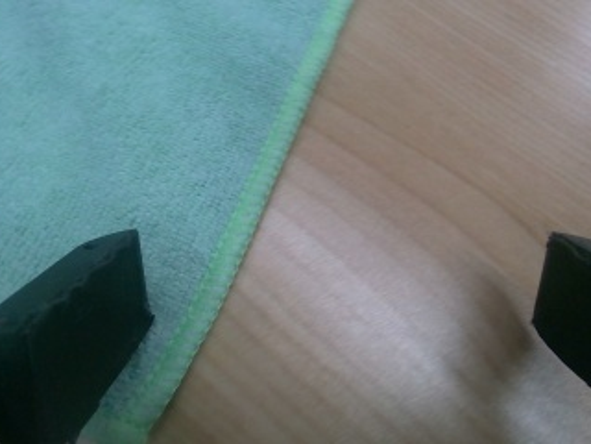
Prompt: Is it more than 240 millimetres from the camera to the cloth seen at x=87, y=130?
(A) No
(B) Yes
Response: (A)

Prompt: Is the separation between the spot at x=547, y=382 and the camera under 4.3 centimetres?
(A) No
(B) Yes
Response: (A)

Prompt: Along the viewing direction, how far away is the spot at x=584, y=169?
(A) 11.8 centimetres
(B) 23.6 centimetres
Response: (A)

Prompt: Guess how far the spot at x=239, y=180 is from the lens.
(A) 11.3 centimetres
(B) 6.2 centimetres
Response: (A)

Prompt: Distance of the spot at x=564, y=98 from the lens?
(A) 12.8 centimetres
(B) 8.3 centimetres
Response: (A)

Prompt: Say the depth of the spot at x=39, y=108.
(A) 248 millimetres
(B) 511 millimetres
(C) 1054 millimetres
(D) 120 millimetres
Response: (D)

